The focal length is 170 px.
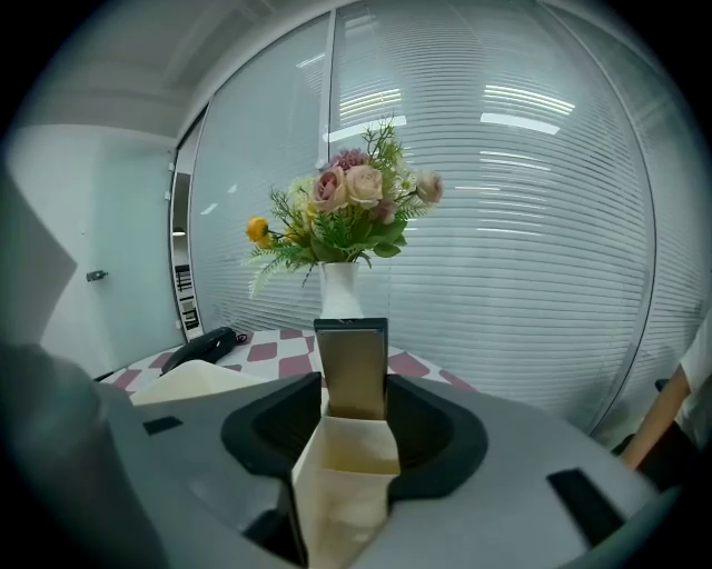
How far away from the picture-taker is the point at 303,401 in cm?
8.0

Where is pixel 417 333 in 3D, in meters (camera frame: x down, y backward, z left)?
(0.111, -0.407, -0.159)

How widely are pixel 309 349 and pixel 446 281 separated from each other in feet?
1.179

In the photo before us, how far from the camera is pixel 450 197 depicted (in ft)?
1.016

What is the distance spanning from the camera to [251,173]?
51.4 centimetres

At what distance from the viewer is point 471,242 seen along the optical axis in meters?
0.313

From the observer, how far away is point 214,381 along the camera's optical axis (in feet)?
0.473

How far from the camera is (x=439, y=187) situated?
161 mm

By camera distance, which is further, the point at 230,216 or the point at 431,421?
the point at 230,216

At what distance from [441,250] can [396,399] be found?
342 millimetres

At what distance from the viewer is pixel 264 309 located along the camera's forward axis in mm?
602

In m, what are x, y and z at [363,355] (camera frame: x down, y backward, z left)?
(0.039, -0.097, -0.005)

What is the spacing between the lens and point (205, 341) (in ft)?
0.956

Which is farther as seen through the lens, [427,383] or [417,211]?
[417,211]

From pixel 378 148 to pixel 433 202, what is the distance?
0.087 m

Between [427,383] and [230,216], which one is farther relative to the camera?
[230,216]

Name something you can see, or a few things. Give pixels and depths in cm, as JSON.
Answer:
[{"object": "flowers", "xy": [340, 205], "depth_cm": 13.8}]

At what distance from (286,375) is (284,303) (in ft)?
1.018
